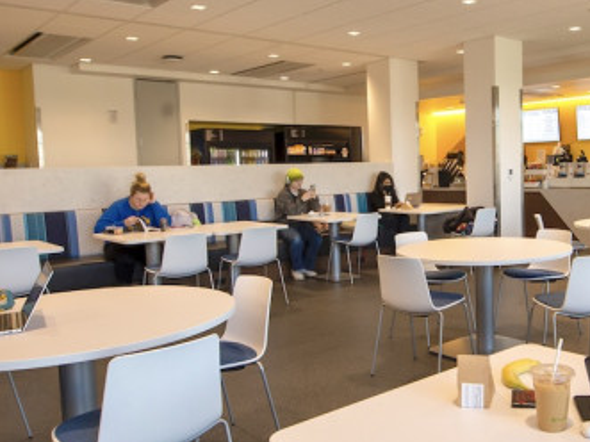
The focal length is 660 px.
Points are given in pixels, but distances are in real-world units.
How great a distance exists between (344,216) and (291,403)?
12.9 feet

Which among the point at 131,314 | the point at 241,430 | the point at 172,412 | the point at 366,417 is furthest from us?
the point at 241,430

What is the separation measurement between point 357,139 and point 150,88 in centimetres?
422

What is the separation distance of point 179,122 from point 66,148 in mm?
1897

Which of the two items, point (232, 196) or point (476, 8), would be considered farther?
point (232, 196)

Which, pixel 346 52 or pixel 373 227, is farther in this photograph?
pixel 346 52

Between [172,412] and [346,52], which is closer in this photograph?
[172,412]

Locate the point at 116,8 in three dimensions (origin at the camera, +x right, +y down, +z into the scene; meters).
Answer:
(-1.71, -2.05, 6.76)

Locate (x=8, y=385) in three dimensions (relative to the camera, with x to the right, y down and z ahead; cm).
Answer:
(-181, 106, 426)

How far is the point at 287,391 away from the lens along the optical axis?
380 cm

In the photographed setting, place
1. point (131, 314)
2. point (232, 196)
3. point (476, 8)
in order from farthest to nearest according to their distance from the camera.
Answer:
1. point (232, 196)
2. point (476, 8)
3. point (131, 314)

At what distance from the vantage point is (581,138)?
42.2 ft

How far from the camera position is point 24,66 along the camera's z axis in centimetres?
996

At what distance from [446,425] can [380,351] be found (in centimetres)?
321

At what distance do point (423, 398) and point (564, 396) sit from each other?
1.13 ft

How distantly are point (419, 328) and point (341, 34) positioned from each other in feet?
14.6

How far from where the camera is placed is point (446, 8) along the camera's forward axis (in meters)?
7.03

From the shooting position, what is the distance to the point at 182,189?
814cm

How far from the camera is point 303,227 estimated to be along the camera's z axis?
26.7 feet

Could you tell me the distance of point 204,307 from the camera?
2.49 m

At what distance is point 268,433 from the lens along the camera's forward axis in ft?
10.4

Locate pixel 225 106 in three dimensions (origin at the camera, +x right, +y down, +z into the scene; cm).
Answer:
(-115, -193, 1160)

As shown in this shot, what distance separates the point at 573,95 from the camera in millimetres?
12587
